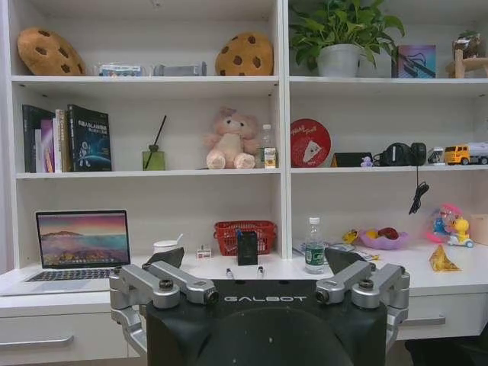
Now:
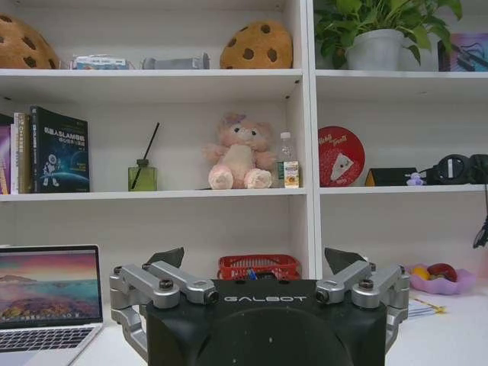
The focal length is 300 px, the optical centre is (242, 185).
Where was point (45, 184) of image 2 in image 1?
[81, 165]
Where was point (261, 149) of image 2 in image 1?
[248, 137]
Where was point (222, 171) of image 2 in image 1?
[217, 155]
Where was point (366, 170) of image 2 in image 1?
[331, 154]
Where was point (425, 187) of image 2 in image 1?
[374, 168]
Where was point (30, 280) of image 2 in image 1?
[78, 234]
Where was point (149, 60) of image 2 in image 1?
[159, 67]
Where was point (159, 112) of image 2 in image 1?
[166, 106]
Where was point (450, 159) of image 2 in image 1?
[394, 146]
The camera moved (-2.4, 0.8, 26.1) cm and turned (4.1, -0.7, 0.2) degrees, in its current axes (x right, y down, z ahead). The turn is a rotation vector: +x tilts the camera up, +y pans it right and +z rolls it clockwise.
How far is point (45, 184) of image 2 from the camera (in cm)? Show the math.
Same point in image 1: (81, 165)
Lens distortion: small
With the camera's turn undone = (81, 165) rotated by (-4.1, 0.7, -0.2) degrees = (86, 187)
Shift in x = 86 - 45 = 41 px
Pixels from centre = 86 - 242 = -156 px
Depth = (focal length * move right - pixels from centre * move ahead) / shift = (300 * (-2.4) - (-156) * 26.1) / 41 = (-720 - (-4071.6)) / 41 = 3351.6 / 41 = 81.7 cm
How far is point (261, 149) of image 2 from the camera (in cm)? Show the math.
Same point in image 1: (248, 137)
Lens distortion: small
With the camera's turn undone = (248, 137) rotated by (-4.1, 0.7, -0.2) degrees = (251, 159)
Shift in x = 251 - 261 = -10 px
Pixels from centre = 251 - 242 = 9 px
Depth = (focal length * move right - pixels from centre * move ahead) / shift = (300 * (-2.4) - 9 * 26.1) / (-10) = (-720 - 234.9) / (-10) = -954.9 / (-10) = 95.5 cm
